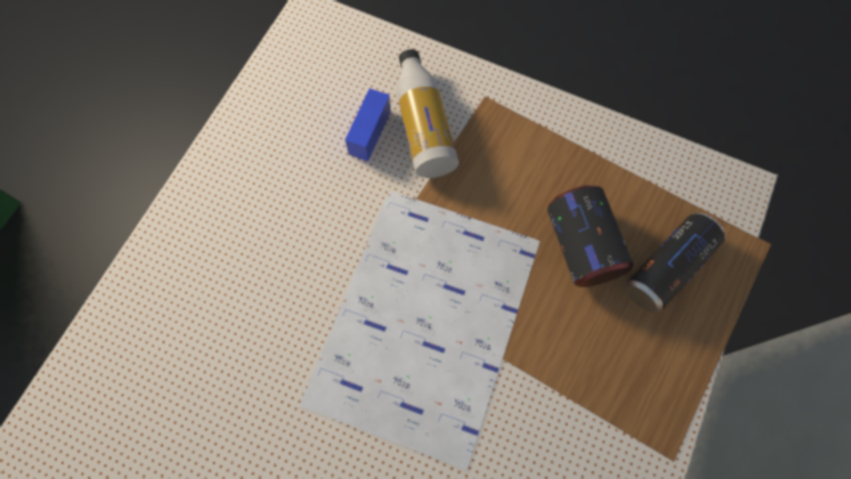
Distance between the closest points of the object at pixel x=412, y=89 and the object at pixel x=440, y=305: 30 millimeters
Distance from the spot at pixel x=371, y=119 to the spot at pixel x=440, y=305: 261 millimeters
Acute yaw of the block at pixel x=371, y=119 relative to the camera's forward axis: 20°
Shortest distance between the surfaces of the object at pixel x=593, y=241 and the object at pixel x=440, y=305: 25 millimeters
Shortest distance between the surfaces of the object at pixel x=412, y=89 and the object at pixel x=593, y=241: 128 millimeters
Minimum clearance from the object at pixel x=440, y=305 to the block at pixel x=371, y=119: 52 millimeters
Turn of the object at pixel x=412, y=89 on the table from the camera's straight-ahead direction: 13°
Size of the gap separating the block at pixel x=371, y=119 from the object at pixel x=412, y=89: 10 millimeters
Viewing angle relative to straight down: 20°
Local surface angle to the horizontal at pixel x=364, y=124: 0°
